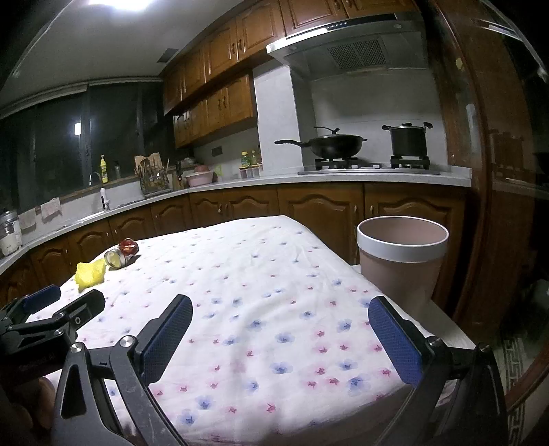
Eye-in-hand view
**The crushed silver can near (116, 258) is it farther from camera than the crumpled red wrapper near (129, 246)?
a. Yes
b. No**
b. No

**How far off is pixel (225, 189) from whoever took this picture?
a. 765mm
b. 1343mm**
b. 1343mm

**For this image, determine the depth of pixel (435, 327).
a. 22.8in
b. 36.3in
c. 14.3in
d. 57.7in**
c. 14.3in

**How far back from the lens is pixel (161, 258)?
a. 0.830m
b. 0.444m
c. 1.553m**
b. 0.444m

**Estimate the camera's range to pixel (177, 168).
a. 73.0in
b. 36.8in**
a. 73.0in

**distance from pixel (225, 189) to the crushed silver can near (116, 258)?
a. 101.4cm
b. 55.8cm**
a. 101.4cm

